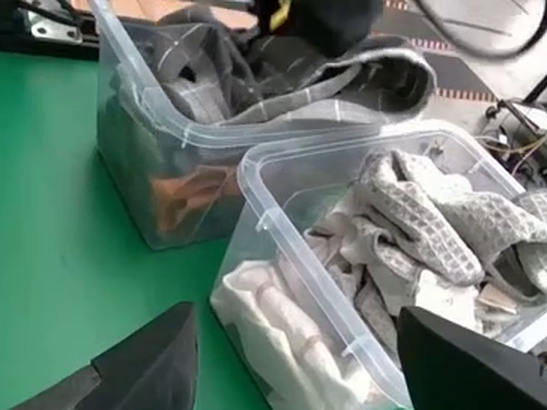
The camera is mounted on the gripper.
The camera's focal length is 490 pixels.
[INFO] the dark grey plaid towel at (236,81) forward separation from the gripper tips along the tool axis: 24.4 cm
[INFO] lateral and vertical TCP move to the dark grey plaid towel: 2.3 cm left / 3.8 cm up
